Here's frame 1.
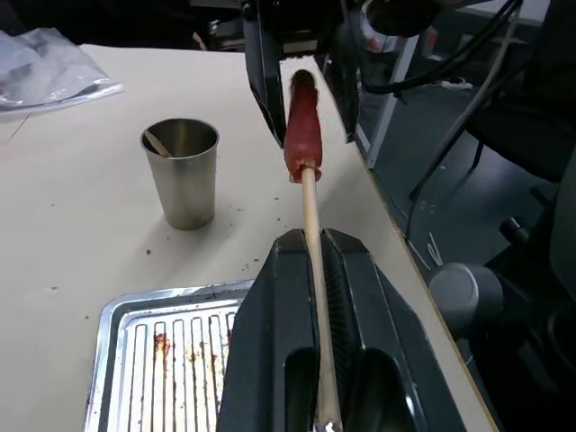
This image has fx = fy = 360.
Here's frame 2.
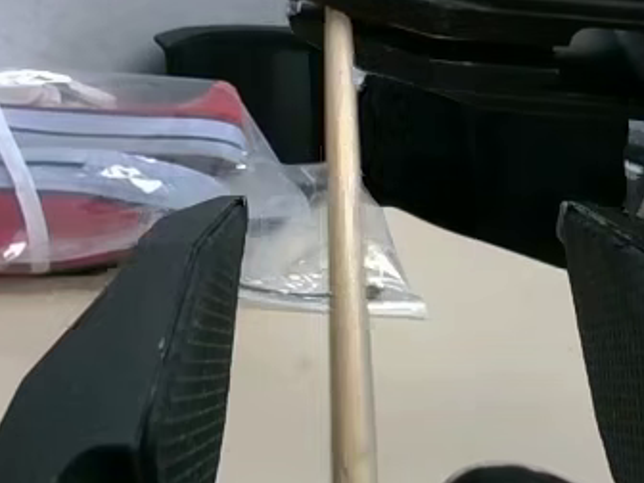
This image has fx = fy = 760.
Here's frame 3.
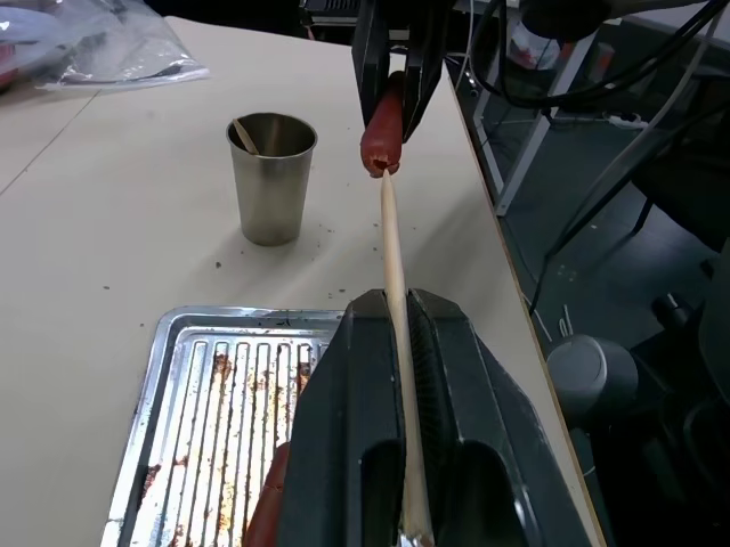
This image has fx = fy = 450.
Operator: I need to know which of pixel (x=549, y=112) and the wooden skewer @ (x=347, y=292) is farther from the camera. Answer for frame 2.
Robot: pixel (x=549, y=112)
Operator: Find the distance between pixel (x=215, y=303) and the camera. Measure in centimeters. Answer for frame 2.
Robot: 8.1
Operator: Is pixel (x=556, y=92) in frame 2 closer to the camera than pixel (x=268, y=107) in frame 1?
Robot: yes
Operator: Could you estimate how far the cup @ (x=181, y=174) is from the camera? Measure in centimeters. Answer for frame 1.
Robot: 26.9
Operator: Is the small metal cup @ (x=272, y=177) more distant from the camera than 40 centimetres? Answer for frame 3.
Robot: no
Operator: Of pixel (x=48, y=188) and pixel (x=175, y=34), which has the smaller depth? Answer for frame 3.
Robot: pixel (x=48, y=188)
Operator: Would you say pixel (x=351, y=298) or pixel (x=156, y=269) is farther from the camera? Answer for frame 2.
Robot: pixel (x=351, y=298)
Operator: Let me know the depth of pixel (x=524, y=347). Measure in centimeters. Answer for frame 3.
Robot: 29.8
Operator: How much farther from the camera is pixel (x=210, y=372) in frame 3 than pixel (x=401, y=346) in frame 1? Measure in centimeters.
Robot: 18.7
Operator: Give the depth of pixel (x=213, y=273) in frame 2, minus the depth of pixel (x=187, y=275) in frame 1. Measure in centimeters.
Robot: -19.3
